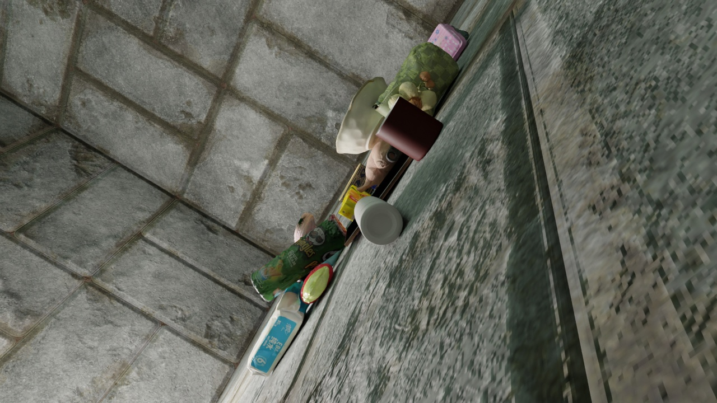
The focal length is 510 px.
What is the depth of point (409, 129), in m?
0.808
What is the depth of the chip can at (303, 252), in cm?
107.9
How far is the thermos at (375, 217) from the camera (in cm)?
73.1
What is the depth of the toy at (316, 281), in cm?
103.7
